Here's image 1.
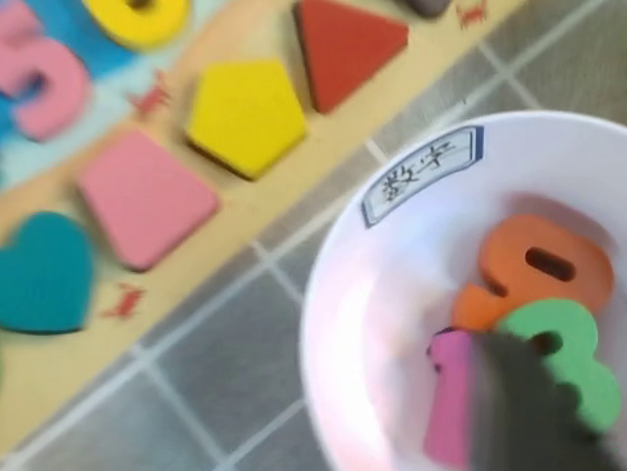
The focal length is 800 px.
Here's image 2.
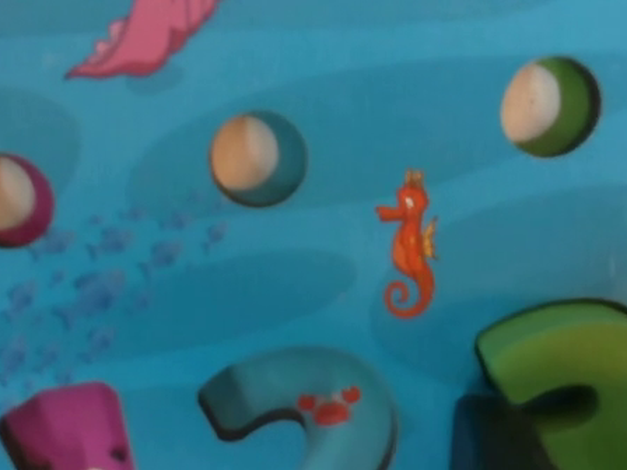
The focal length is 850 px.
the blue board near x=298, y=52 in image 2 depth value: 11.0 cm
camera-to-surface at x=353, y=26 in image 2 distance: 11.0 cm
